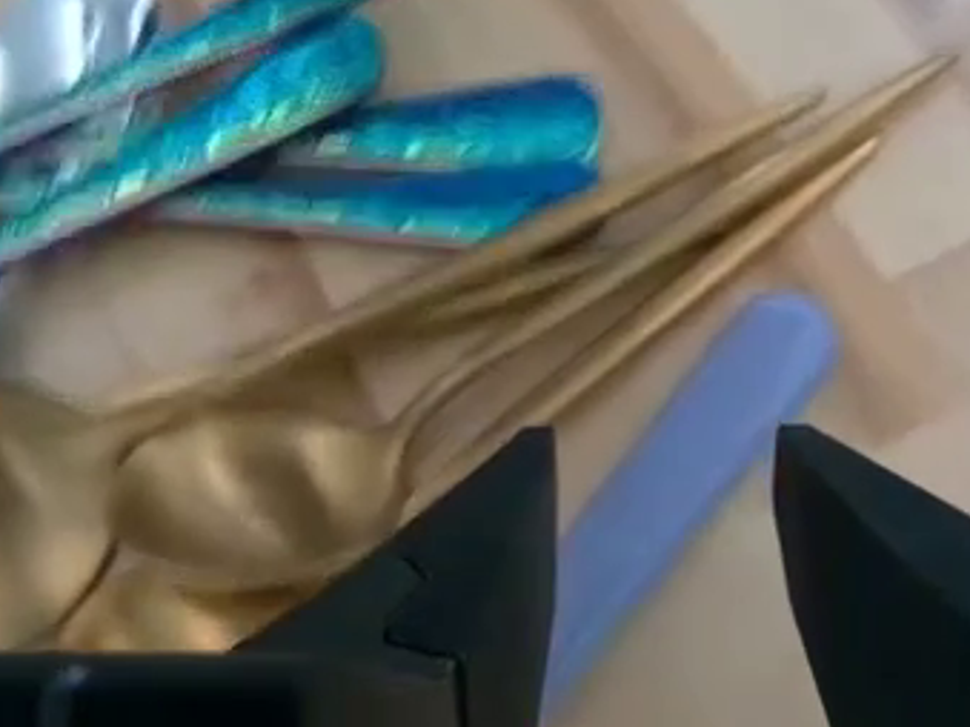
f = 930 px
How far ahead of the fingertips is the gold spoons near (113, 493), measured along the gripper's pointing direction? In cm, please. 1.7
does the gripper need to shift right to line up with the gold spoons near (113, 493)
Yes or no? no
